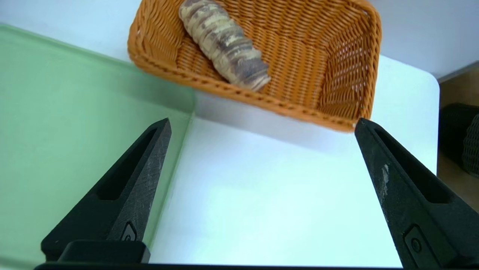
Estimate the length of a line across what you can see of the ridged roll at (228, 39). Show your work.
True size ≈ 6.0 cm
Edges: (206, 57), (242, 29)
Size in pixels = √((242 − 206)² + (57 − 29)²) = 46 px
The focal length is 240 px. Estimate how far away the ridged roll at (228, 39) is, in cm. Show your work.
Distance from the camera = focal length × true size ÷ size in pixels = 240 × 6.0 ÷ 46 = 31.3 cm
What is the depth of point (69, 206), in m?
0.289
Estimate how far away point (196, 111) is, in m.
0.347
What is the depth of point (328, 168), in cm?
36.5
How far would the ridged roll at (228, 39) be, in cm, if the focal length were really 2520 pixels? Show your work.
Distance from the camera = focal length × true size ÷ size in pixels = 2520 × 6.0 ÷ 46 = 328.7 cm
